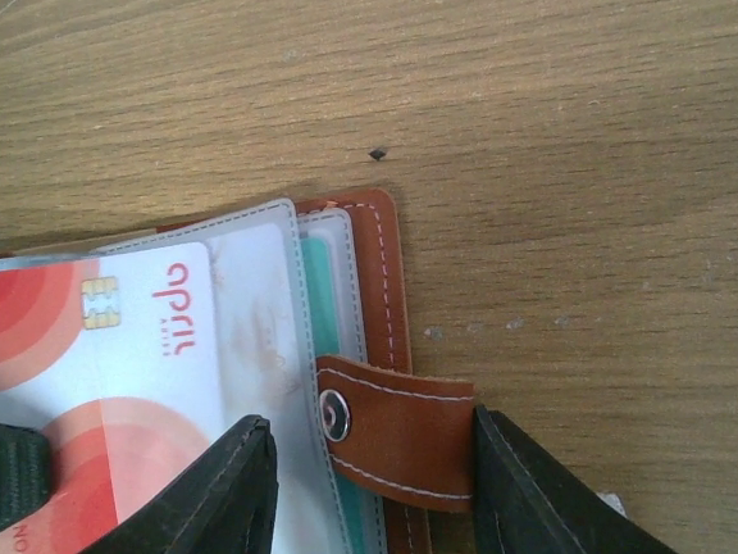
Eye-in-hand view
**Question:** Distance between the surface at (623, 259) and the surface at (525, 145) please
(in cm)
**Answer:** Looks like 2.9cm.

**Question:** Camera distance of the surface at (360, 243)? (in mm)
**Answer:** Looks like 102mm.

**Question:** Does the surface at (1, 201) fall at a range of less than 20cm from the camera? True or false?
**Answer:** true

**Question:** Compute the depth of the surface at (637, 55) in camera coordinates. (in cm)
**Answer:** It's about 9.3cm away.

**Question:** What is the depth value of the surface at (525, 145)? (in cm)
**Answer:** The camera is 9.8cm from the surface at (525, 145).

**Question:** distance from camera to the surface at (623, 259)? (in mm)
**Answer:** I'd say 92mm.

